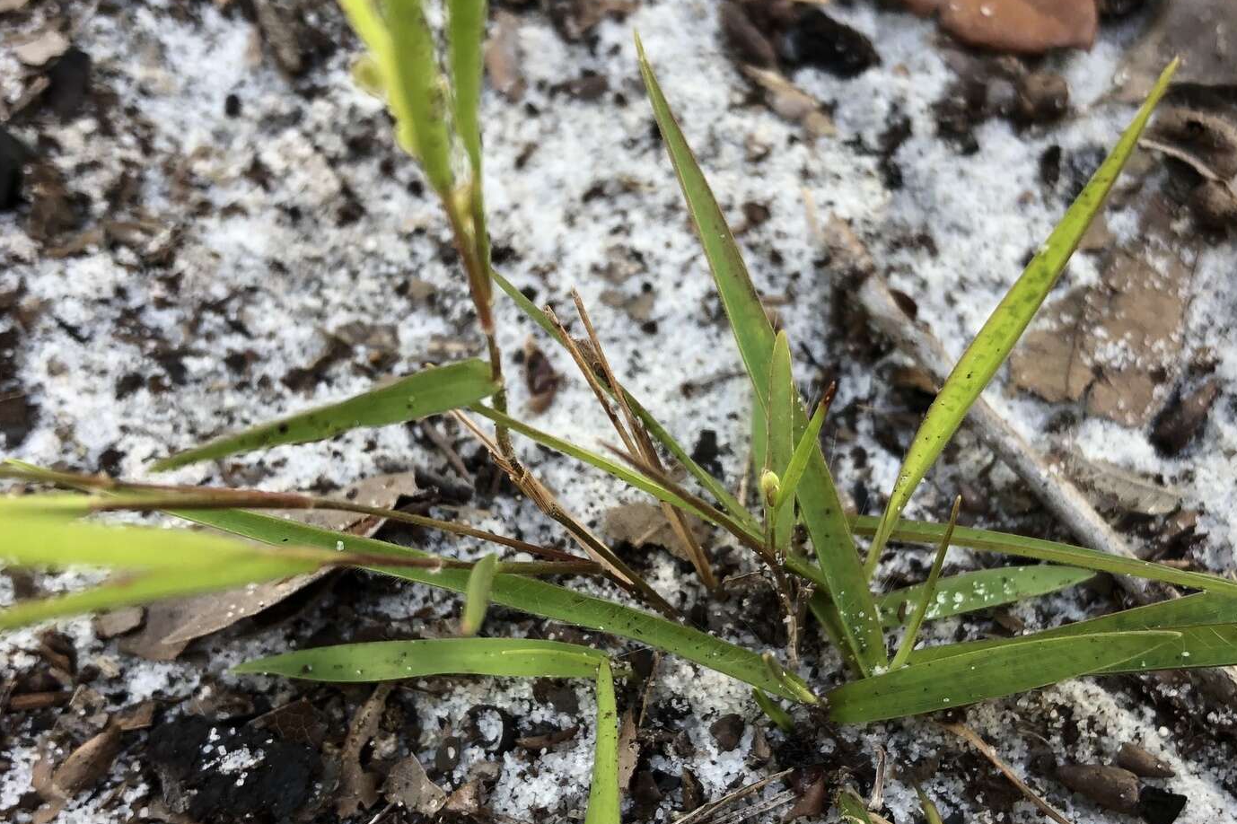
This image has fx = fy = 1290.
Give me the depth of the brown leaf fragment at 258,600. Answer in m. Roughly 0.155 metres.
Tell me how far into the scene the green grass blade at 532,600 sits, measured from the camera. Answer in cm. 14.4 centimetres.
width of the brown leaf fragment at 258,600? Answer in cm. 1.1 centimetres wide.
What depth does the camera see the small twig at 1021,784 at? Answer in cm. Somewhere near 15.1 centimetres.
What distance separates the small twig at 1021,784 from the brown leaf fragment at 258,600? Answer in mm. I get 93 millimetres.
